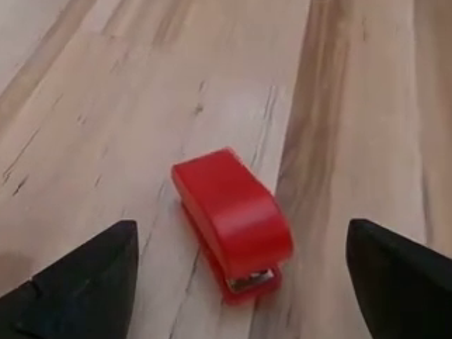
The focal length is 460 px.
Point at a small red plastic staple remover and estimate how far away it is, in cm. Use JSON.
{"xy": [233, 213], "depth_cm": 10.5}
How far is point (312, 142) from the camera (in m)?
0.15
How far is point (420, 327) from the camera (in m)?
0.08
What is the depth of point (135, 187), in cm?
13.6
